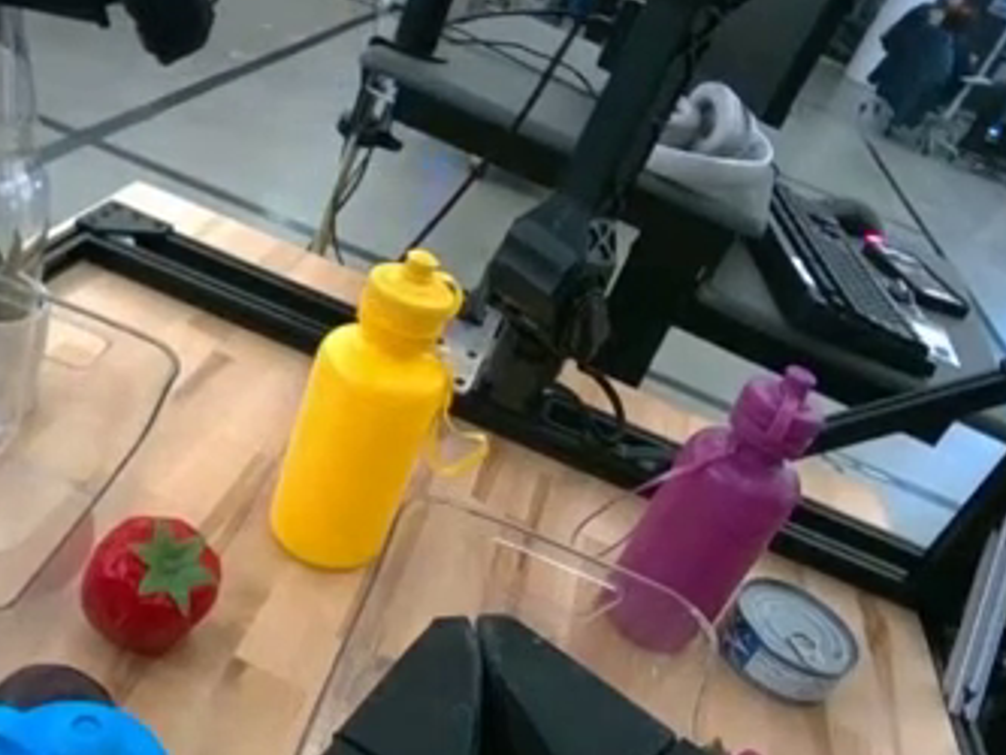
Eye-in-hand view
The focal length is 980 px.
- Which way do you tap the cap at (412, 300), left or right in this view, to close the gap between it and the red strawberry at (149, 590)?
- Left.
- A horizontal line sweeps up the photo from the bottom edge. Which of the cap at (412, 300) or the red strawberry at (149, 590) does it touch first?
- The red strawberry.
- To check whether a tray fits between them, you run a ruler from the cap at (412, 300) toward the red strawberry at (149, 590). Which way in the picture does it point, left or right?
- Left.
